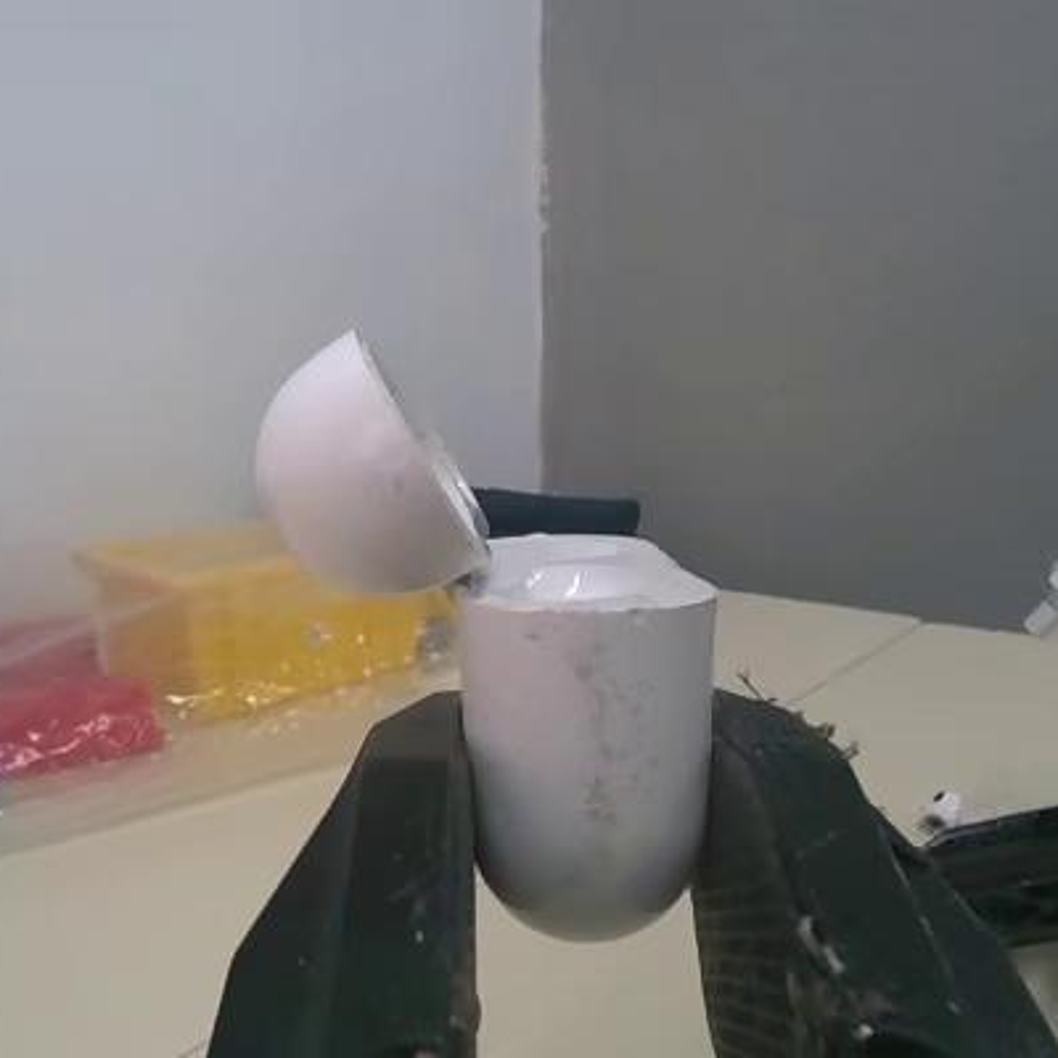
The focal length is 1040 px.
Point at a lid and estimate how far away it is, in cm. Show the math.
Pixel: (368, 501)
Edge pixels: (283, 386), (432, 585)
Apparent size = √((432 - 283)² + (585 - 386)²) = 249 px
True size ≈ 1.9 cm
Distance = focal length · true size / apparent size = 1040 · 1.9 / 249 = 7.9 cm
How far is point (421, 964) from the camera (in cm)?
6.1
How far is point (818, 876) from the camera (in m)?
0.065
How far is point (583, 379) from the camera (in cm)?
91.4
